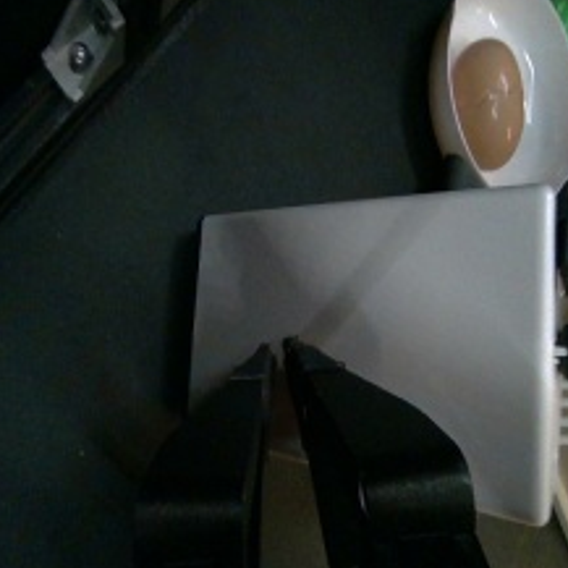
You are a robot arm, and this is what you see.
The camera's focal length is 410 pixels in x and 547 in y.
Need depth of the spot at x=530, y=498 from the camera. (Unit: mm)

104 mm

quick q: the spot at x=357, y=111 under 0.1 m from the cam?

no

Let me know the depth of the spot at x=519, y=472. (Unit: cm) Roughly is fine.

10 cm

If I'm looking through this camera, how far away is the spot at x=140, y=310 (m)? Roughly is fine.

0.18 m

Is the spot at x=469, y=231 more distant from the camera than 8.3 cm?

yes

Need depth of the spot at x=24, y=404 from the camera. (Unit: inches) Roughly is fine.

6 in

